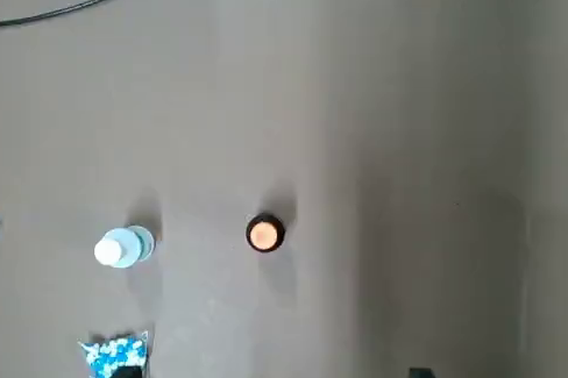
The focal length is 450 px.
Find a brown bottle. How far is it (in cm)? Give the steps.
Position in the image: (264, 234)
Edge pixels: (251, 219), (279, 246)
Apparent size = sqrt((279 - 251)^2 + (246 - 219)^2) = 39 px
Actual size ≈ 4.4 cm
Depth = focal length * actual size / apparent size = 450 * 4.4 / 39 = 50.8 cm
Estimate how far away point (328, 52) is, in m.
0.584
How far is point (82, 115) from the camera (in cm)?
57.7
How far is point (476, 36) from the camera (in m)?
0.589
